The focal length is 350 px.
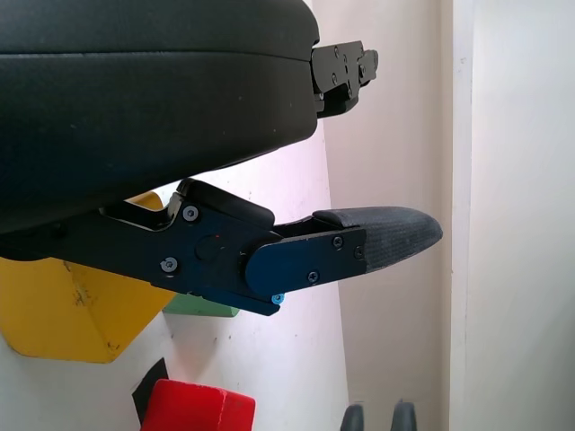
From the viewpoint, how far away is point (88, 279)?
108mm

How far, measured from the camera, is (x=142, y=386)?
0.626ft

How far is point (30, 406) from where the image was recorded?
0.430 feet

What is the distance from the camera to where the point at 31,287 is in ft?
0.360

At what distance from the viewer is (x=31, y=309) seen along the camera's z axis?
0.113 m

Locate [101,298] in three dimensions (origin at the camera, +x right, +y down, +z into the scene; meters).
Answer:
(-0.059, 0.028, 0.112)

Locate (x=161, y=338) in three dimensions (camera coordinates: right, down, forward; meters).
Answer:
(-0.075, 0.076, 0.210)

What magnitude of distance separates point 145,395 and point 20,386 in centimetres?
7.7

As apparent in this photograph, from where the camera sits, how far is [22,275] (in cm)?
10.9

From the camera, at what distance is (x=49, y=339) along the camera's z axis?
11.7cm

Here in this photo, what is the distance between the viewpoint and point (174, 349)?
0.729 feet

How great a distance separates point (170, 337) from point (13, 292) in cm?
11.9

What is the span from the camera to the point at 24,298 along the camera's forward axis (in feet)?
0.368

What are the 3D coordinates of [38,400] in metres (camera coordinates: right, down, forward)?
(-0.095, 0.072, 0.134)
